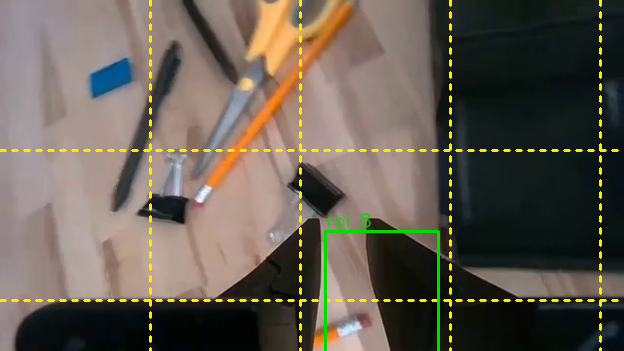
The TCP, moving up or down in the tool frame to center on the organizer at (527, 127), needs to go 2 cm up.
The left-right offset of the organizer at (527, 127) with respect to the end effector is 10 cm to the right.
